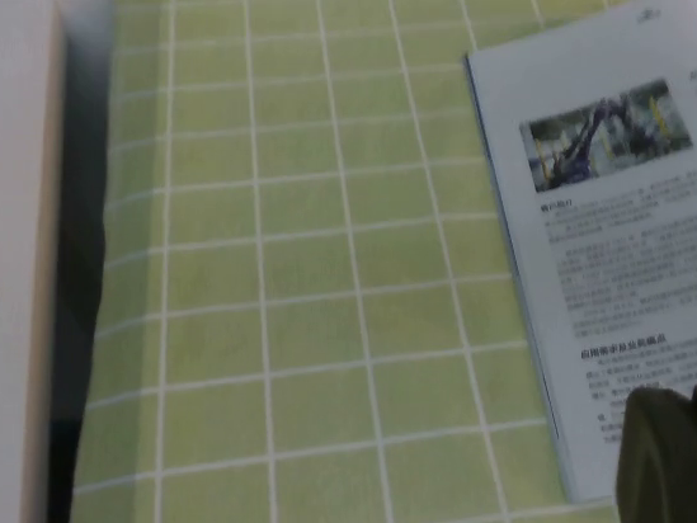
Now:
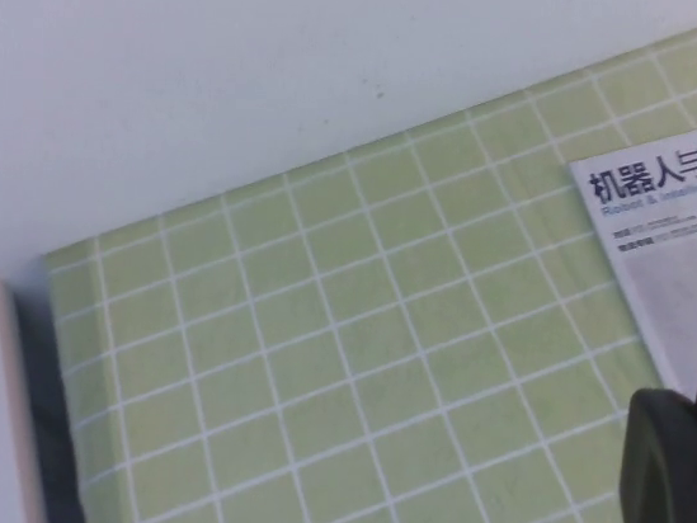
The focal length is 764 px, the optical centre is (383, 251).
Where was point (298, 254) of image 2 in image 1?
[391, 47]
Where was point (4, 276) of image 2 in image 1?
[65, 8]
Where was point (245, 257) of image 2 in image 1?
[332, 38]
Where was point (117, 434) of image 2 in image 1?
[162, 171]
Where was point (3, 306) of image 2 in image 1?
[58, 37]
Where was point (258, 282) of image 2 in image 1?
[342, 64]
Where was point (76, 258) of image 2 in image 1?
[148, 5]
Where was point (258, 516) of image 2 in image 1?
[305, 275]
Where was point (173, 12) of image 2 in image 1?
out of view
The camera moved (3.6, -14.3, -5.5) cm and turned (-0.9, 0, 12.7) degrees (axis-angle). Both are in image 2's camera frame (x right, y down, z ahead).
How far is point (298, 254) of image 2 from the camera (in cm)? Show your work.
Same point in image 1: (391, 47)
Lens distortion: small
Without the rotation = (391, 47) rotated by (0.9, 0, -12.7) degrees = (344, 37)
Shift in y = 37 - 254 = -217 px
Pixels from centre = 37 - 251 = -214 px
Depth = (focal length · move down - pixels from centre · move ahead) / shift = (764 · (-14.3) - (-214) · (-5.5)) / (-217) = (-10925.2 - 1177) / (-217) = -12102.2 / (-217) = 55.8 cm
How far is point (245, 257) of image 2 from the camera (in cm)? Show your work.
Same point in image 1: (332, 38)
Lens distortion: small
Without the rotation = (332, 38) rotated by (0.9, 0, -12.7) degrees = (285, 42)
Shift in y = 42 - 257 = -215 px
Pixels from centre = 42 - 251 = -209 px
Depth = (focal length · move down - pixels from centre · move ahead) / shift = (764 · (-14.3) - (-209) · (-5.5)) / (-215) = (-10925.2 - 1149.5) / (-215) = -12074.7 / (-215) = 56.2 cm
